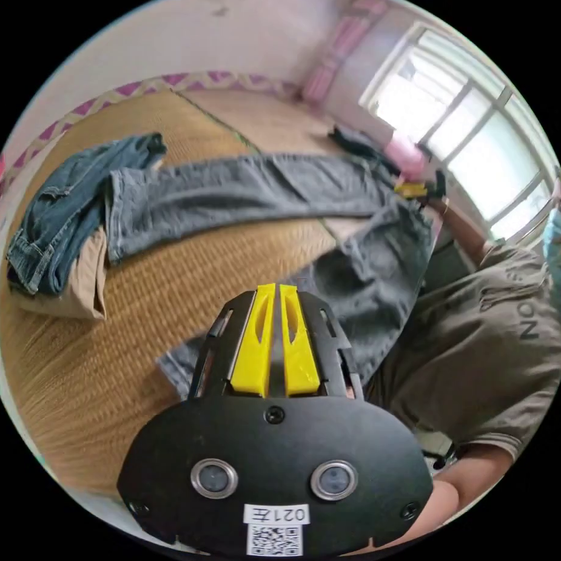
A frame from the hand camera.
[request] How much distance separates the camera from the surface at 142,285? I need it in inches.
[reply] Roughly 9.5 in from the viewpoint.
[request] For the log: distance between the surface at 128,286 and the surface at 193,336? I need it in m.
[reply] Around 0.153 m, point to point.
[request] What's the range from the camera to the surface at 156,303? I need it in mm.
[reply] I'd say 241 mm.
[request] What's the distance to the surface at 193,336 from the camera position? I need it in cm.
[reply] I'd say 24.3 cm.
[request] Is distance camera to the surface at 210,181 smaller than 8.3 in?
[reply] No.
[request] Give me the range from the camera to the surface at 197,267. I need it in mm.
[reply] It's roughly 289 mm from the lens.
